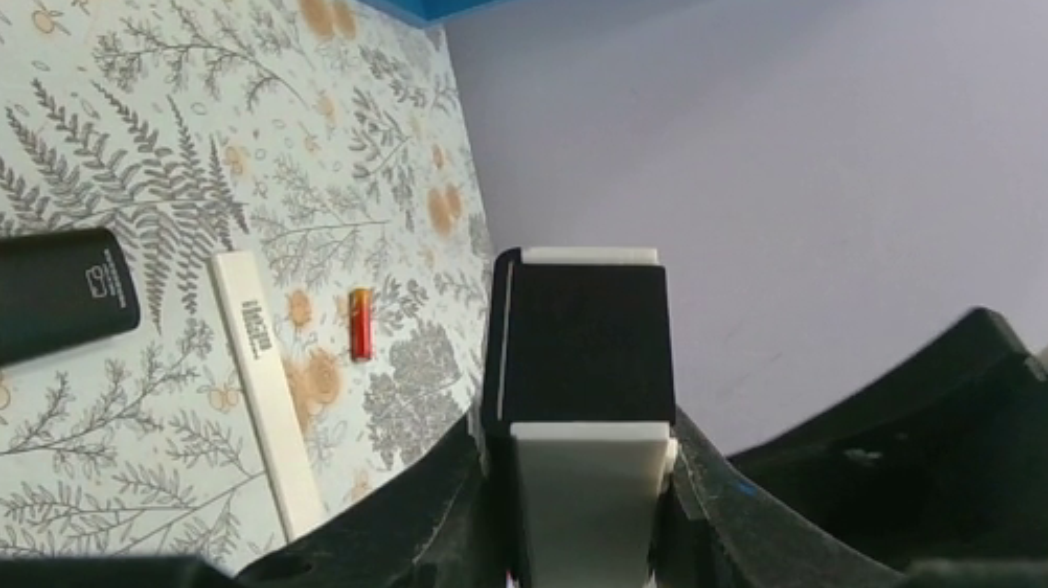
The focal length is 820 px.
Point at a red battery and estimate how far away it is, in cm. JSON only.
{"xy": [362, 300], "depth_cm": 48.2}
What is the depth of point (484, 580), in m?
0.100
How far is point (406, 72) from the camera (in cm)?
64.3
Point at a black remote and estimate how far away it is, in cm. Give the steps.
Pixel: (28, 296)
Opposite edges: (26, 238), (39, 354)
Size in the image = sqrt((39 - 26)**2 + (354 - 238)**2) = 117 px
Physical size ~ 3.8 cm
Distance = focal length * physical size / size in the image = 820 * 3.8 / 117 = 26.6 cm
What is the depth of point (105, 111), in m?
0.325
